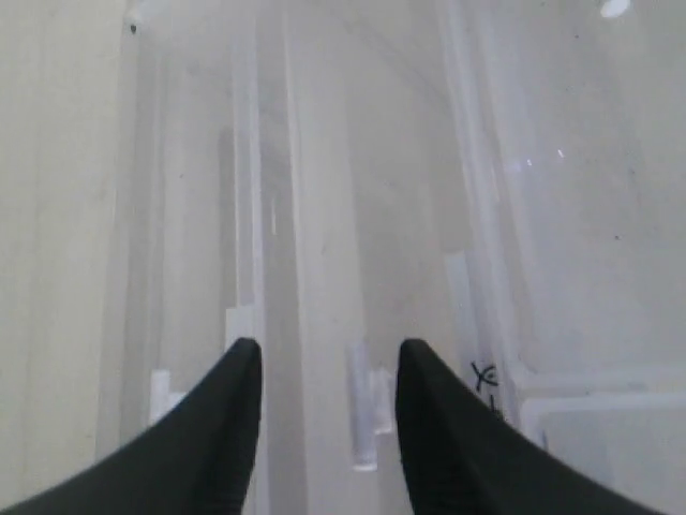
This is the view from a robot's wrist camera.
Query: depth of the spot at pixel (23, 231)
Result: 16.7 cm
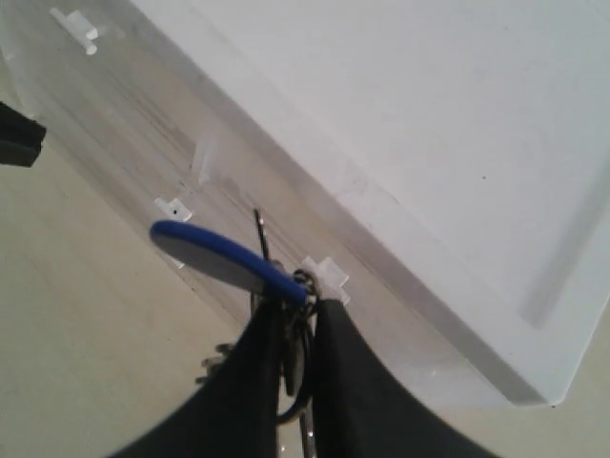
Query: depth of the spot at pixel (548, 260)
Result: 19.6 cm
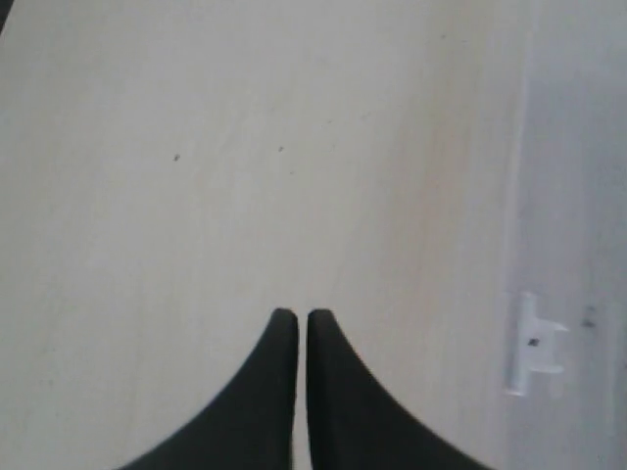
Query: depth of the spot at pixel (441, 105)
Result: 27.0 cm
